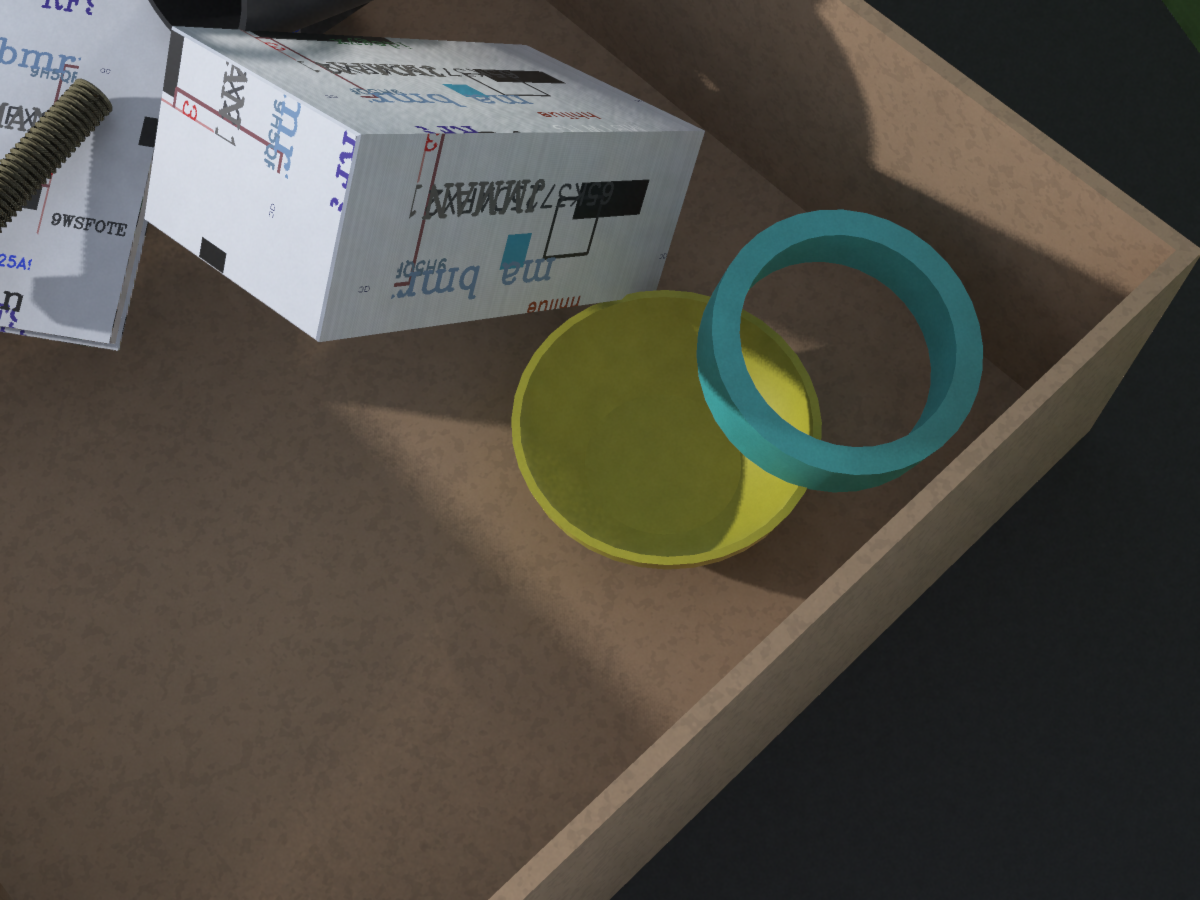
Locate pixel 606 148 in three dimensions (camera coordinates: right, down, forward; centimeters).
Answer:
(0.2, -10.1, 49.6)

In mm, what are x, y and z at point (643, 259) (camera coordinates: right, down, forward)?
(16, -70, 543)

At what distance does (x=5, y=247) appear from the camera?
51.6 centimetres

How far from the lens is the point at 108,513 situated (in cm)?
54.8

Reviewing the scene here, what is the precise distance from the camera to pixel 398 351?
22.77 inches

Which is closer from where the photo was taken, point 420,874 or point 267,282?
point 267,282

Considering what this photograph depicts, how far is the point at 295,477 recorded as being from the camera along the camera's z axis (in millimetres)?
554

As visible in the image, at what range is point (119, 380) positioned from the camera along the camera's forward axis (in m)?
0.573

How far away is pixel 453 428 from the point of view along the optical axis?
56.3cm

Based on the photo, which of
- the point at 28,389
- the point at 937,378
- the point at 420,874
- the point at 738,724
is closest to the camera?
the point at 738,724

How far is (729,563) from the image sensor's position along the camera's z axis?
1.766ft

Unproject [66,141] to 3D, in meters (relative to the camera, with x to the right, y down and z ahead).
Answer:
(-0.182, -0.105, 0.507)

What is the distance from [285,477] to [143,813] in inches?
5.11

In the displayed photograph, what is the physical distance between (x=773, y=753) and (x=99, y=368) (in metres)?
0.295

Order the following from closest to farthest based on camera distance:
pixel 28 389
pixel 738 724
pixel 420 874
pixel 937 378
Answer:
pixel 738 724 → pixel 420 874 → pixel 937 378 → pixel 28 389

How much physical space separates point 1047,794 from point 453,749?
202 millimetres

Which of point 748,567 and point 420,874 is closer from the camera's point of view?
point 420,874

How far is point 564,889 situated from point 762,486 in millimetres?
184

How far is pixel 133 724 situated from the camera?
51.2cm

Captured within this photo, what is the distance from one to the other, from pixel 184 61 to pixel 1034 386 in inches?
10.90

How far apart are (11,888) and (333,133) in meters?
0.269

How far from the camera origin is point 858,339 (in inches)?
22.85

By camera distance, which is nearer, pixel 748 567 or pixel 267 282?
pixel 267 282
